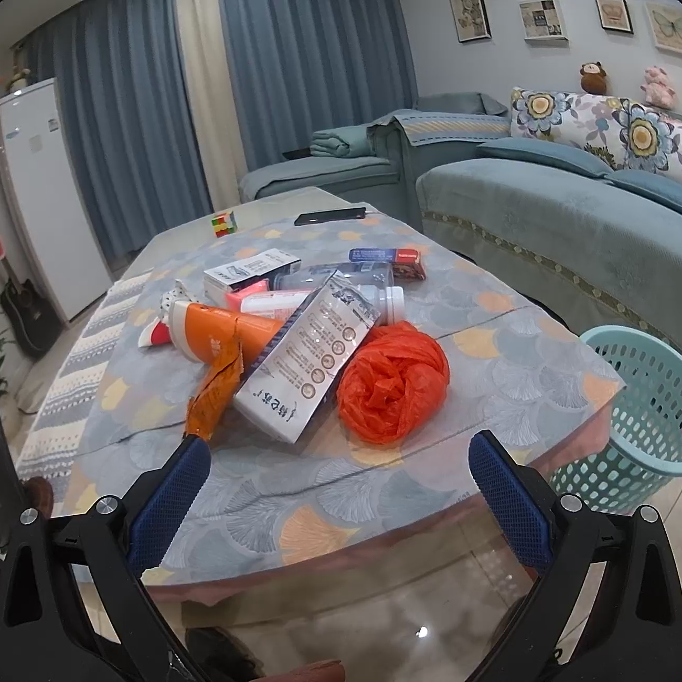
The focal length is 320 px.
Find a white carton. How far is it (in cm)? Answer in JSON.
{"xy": [297, 372], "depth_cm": 23.4}
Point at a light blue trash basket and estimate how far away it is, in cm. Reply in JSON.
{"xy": [603, 475], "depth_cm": 27.2}
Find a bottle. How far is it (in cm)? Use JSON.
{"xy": [376, 273], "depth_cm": 34.9}
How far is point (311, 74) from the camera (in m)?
1.761
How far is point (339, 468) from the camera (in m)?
0.216
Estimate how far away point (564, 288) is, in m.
0.785
